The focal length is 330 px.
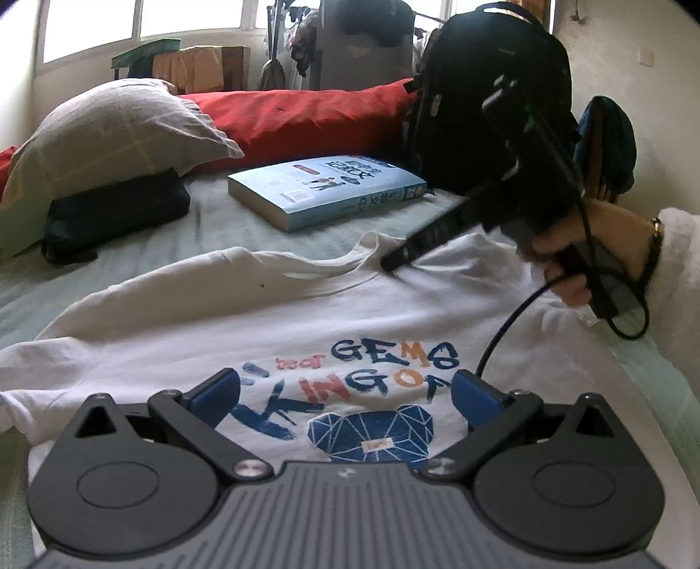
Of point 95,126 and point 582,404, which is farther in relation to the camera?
point 95,126

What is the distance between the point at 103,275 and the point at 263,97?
0.64 m

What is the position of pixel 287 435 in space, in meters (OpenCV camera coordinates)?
(-0.030, 0.072, 0.154)

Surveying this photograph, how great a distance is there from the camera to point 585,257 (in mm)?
182

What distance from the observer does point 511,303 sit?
0.26 metres

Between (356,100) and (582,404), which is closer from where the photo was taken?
(582,404)

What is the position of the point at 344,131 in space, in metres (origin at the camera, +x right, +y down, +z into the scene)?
(-0.004, -0.334, 0.607)

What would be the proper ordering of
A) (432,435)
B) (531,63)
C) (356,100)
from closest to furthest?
(432,435)
(531,63)
(356,100)

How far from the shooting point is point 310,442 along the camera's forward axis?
15.2 centimetres

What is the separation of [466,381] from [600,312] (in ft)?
0.53

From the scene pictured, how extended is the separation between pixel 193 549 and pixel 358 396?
14.6 cm

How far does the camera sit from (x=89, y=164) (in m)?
0.33

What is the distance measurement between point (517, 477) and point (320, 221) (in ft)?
1.19

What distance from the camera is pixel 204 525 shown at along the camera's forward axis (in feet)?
0.13

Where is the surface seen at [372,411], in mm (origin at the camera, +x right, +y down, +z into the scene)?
(14, 64, 170)

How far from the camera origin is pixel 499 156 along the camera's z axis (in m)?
0.51

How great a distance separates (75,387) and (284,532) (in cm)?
19.0

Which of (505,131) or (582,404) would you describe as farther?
(505,131)

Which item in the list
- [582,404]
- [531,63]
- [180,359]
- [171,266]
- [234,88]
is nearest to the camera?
[582,404]

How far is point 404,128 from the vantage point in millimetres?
609

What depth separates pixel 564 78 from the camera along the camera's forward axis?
1.347 feet

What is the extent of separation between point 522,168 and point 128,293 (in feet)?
0.95

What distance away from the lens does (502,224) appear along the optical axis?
0.20 metres
